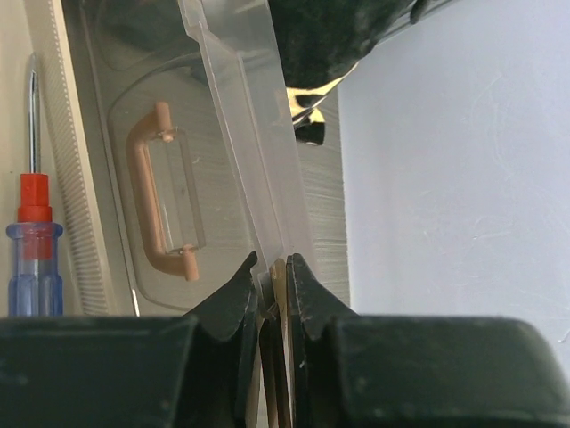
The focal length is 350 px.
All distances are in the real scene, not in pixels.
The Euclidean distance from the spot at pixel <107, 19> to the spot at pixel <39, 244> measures 14.2 centimetres.
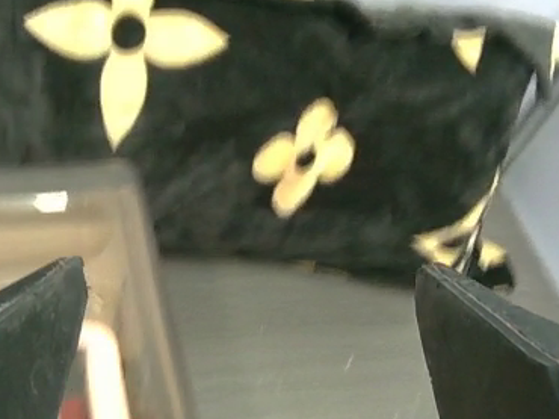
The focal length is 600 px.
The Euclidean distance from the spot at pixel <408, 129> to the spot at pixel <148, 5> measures 27.3 centimetres.
